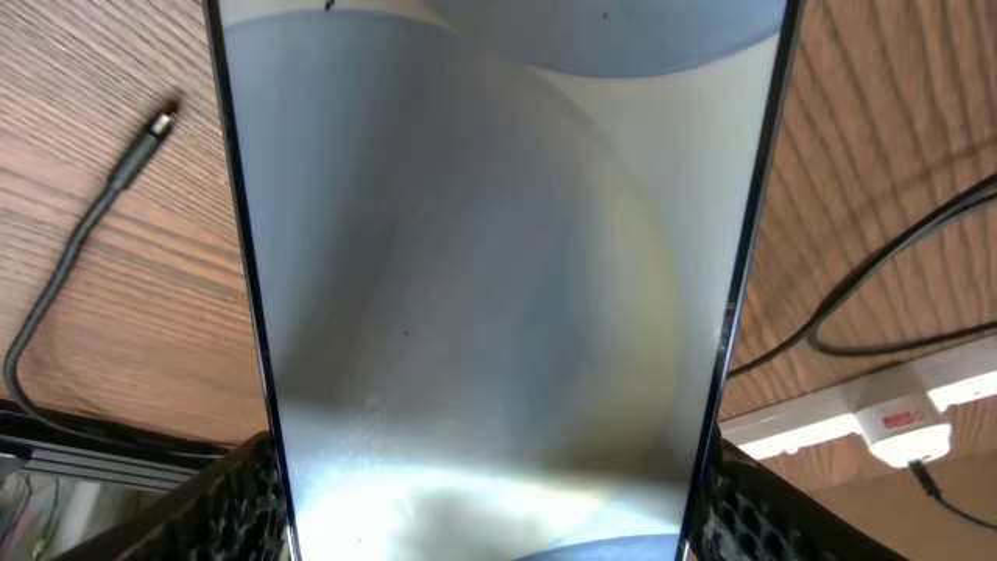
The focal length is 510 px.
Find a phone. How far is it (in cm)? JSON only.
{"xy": [500, 153], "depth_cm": 6.9}
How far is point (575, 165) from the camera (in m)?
0.069
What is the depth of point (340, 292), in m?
0.076
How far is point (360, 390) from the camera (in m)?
0.082
